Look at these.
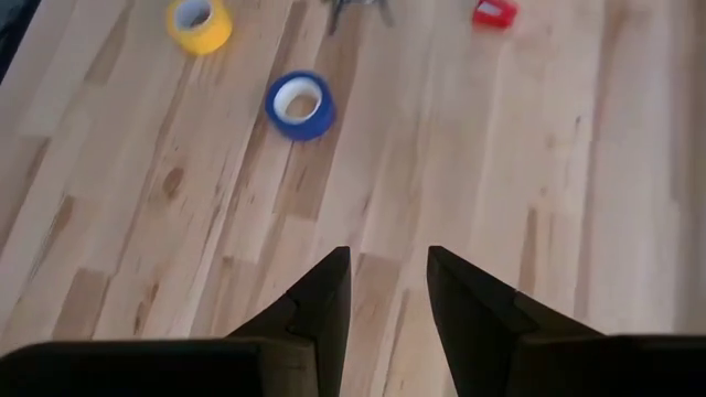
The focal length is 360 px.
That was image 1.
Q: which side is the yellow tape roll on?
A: left
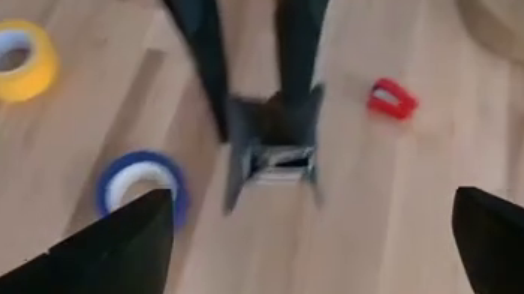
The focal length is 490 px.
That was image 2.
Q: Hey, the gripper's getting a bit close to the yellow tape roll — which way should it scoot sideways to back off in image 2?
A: right
